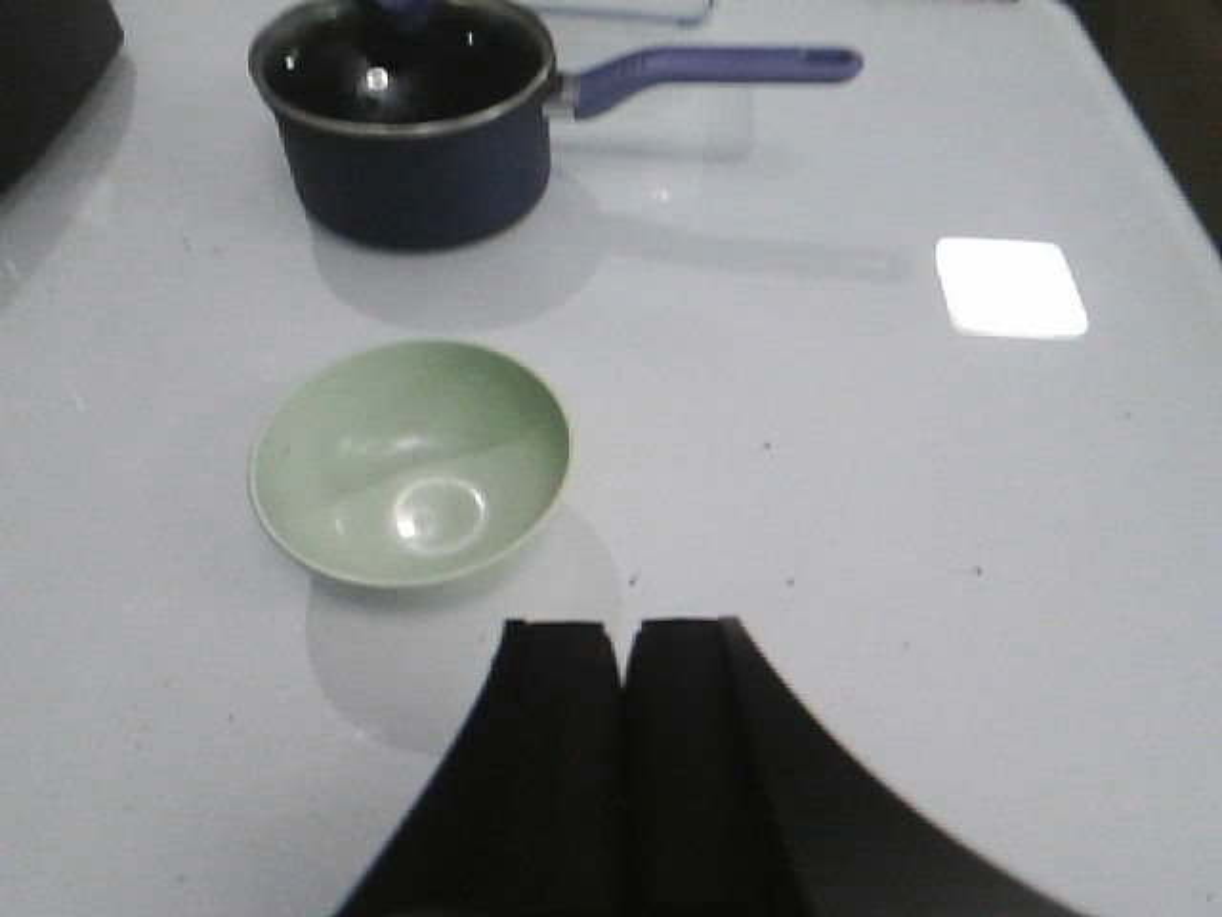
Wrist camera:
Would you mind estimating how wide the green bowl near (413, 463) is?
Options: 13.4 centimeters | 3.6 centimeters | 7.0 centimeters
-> 13.4 centimeters
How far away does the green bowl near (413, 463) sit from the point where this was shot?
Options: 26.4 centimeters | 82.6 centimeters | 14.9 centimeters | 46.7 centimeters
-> 46.7 centimeters
